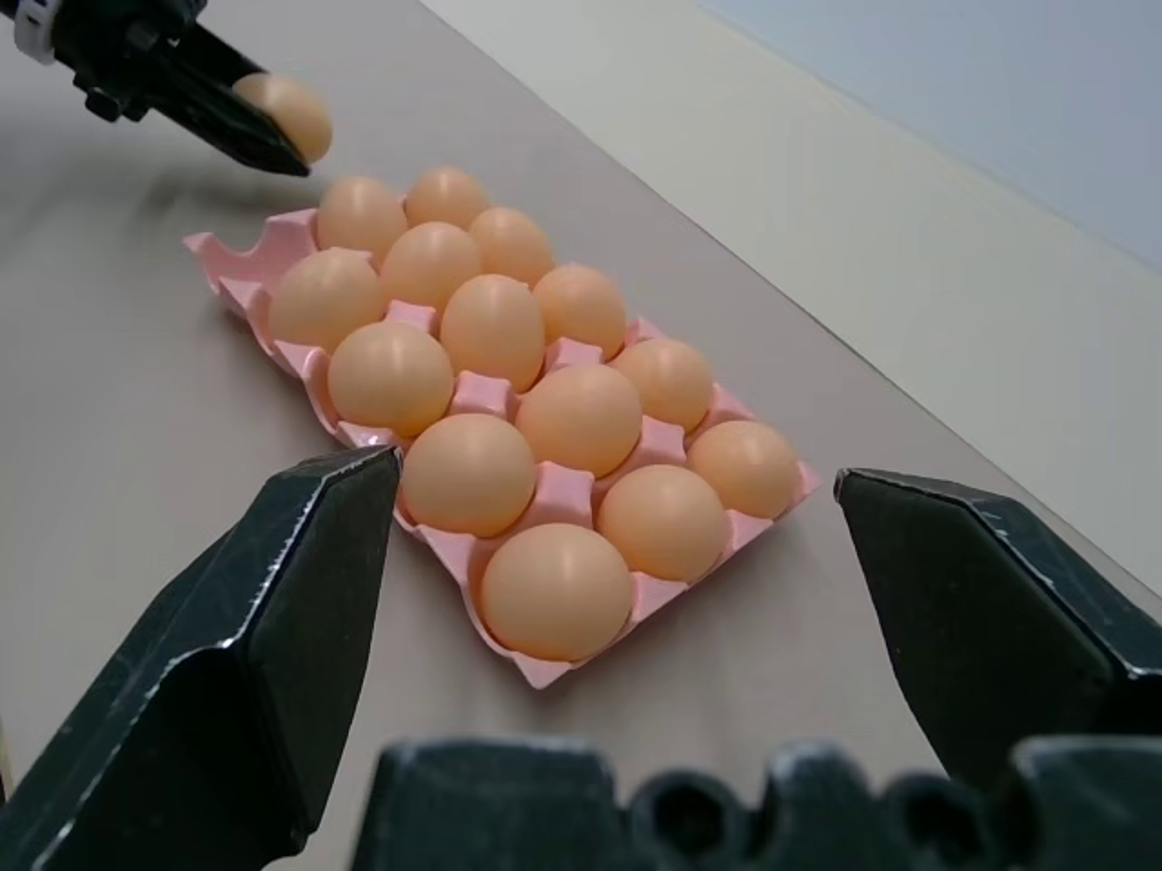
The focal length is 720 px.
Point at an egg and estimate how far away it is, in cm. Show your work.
Pixel: (554, 585)
Edge pixels: (485, 568), (628, 615)
Span in pixels = √((628 - 485)² + (615 - 568)²) = 151 px
Actual span ≈ 4.3 cm
Distance from the camera = focal length × actual span / span in pixels = 720 × 4.3 / 151 = 20.5 cm
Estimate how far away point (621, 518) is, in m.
0.224
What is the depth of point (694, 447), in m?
0.259
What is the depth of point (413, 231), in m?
0.282
